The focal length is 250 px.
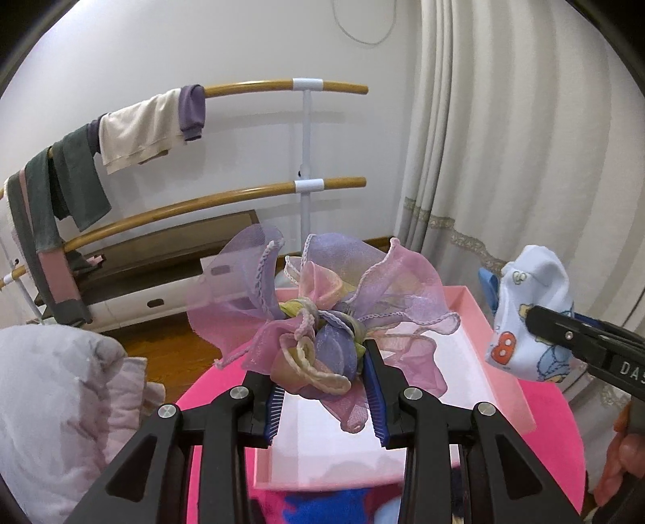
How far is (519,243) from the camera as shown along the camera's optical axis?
0.89m

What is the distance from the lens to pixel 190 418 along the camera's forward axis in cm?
6.5

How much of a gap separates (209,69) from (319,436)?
161.0cm

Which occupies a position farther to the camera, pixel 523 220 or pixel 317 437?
pixel 523 220

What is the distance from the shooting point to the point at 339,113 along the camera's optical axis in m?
1.38

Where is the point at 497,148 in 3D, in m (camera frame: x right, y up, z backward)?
(0.843, 0.576, -0.846)

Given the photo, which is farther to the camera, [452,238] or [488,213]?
[452,238]

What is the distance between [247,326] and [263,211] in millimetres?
1645

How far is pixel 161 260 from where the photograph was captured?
120.0cm

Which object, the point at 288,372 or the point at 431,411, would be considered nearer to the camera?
the point at 431,411

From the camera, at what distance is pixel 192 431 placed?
0.06 m

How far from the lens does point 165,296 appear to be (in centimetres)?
132.8

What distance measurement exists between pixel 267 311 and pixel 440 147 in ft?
4.94

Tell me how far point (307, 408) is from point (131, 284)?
4.697ft

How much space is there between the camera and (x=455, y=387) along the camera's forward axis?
345mm

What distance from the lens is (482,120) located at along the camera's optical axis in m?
0.85

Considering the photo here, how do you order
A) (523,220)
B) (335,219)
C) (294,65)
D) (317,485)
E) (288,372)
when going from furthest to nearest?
(335,219)
(294,65)
(523,220)
(317,485)
(288,372)

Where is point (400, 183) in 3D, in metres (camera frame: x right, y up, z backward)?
(0.671, 0.715, -1.876)

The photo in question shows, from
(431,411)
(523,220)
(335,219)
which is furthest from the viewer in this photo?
(335,219)

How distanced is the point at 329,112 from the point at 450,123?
29.35 inches

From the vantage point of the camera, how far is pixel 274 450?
0.891 ft

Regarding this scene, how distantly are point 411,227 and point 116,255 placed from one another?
1.99 meters

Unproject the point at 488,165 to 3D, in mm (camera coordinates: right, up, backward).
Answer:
(837, 516, -938)
